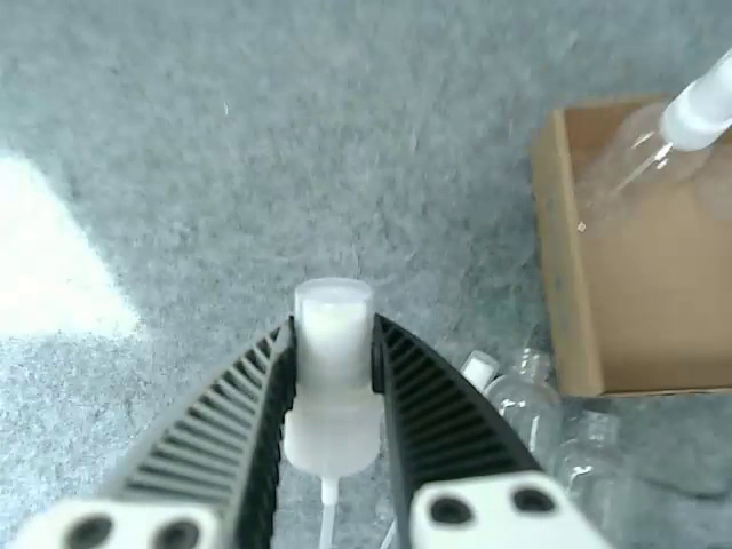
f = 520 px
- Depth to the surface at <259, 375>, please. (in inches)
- 4.4 inches.
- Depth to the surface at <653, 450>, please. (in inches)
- 10.6 inches.
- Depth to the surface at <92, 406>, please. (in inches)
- 11.6 inches.
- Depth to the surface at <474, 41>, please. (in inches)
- 12.8 inches.
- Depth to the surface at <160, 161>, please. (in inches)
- 12.7 inches.
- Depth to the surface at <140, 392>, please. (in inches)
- 11.6 inches.
